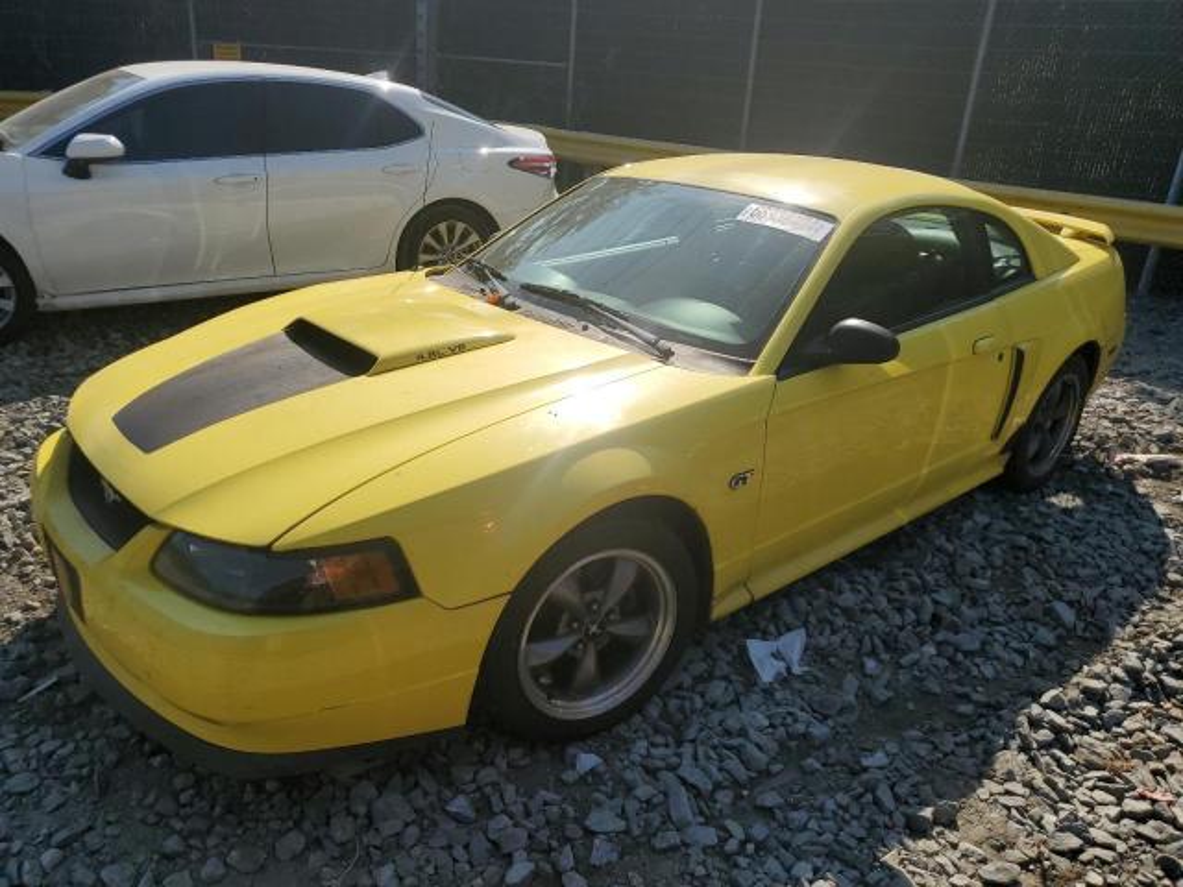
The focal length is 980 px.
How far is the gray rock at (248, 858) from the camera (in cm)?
244.1
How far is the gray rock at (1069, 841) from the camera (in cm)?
267.6
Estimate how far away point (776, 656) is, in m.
3.320
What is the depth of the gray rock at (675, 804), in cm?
269.3
